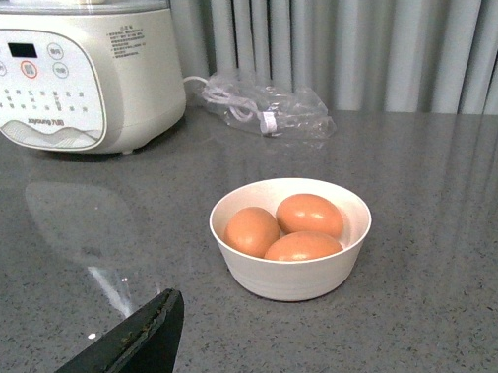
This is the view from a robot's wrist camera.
### I'm curious how wide the white bowl is. Report lengths in inches. Leave out the unit.
4.3

### What is the true 3D distance from the white bowl at pixel (271, 279) to the egg at pixel (304, 212) in inches? Leave out the unit.
2.9

### How far back from the lens is the egg at pixel (304, 212) in inches? Leave out the unit.
12.2

